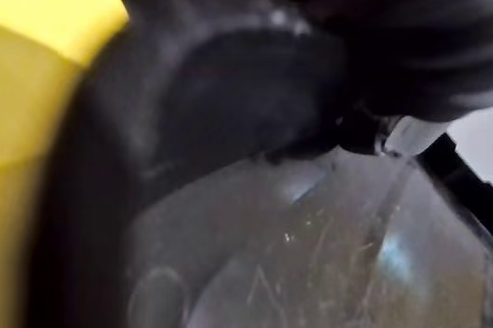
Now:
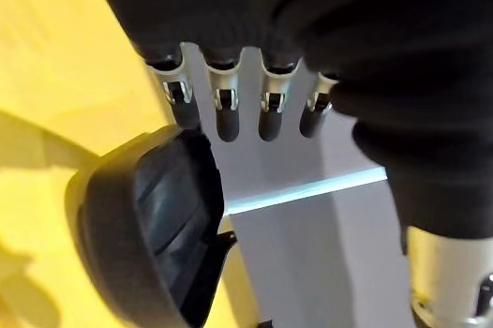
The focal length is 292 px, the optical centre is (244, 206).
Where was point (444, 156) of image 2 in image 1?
on the gripper
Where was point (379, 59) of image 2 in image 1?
on the gripper
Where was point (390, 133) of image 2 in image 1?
on the gripper
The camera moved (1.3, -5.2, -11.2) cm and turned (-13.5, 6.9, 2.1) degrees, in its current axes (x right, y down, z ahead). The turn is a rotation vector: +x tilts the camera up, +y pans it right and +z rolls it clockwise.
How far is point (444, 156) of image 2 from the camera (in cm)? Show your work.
Match in image 1: it moves with the camera, so can't triangulate
Depth by eye ~ 6.5 cm
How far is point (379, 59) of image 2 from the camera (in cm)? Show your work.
Match in image 1: it moves with the camera, so can't triangulate
Depth by eye ~ 5.6 cm
